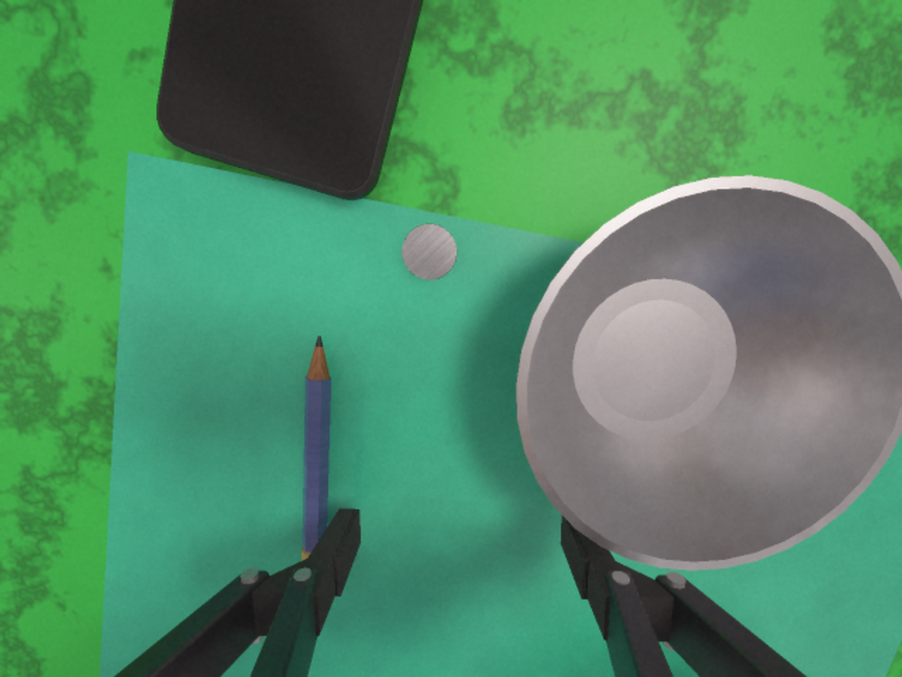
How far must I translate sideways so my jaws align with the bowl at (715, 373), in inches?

3.8 in to the right, more or less.

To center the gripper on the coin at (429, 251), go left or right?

Left, I think.

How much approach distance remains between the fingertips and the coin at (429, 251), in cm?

The coin at (429, 251) is 0.9 cm ahead.

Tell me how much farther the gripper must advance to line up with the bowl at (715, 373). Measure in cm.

Estimated 1.3 cm.

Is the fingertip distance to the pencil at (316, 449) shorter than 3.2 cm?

No

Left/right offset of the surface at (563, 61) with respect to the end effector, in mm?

Probably 34 mm to the right.

